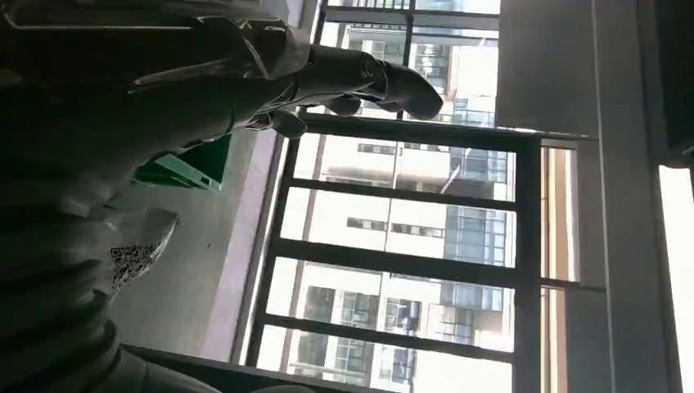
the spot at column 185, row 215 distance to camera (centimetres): 56.9
